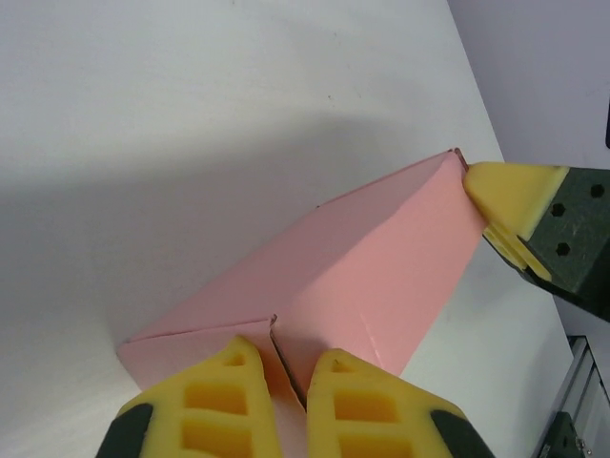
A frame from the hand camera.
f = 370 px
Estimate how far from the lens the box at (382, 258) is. ~11.9 cm
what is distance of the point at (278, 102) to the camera ~24.7 cm
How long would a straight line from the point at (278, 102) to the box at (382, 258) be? ~16.3 cm
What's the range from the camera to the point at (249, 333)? ~9.1 cm
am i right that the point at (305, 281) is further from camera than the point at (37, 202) No
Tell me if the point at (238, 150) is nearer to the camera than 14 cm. No
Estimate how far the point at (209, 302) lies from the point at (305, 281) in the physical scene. ~4.9 cm
